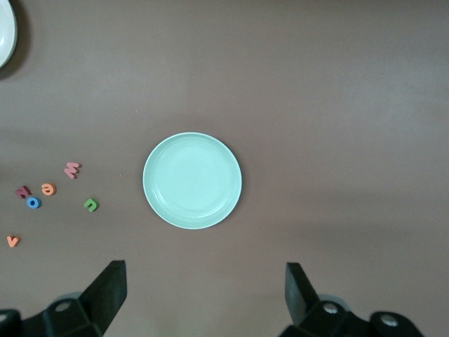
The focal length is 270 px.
Input: Judging by the image, how wide do you think the green plate located at column 193, row 180 is? Use a full sentence.
Output: The real-world width of the green plate located at column 193, row 180 is close to 20.0 cm.
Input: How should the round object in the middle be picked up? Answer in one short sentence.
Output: Grip it firmly by its rim and lift it slowly, keeping it level.
Input: Estimate how far from the lens the green plate located at column 193, row 180 is. Use a full sentence.
Output: From the viewpoint of this photo, the green plate located at column 193, row 180 is 56.1 cm away.
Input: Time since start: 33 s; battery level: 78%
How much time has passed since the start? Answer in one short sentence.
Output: 33 seconds have passed since the start.
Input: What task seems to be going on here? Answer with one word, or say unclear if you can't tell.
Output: Unclear
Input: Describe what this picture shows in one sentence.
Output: A turquoise plate sits on a plain grey-beige surface with a few small colourful letter-shaped pieces to its left, part of a white dish at the top left corner, and two black gripper fingers at the bottom.
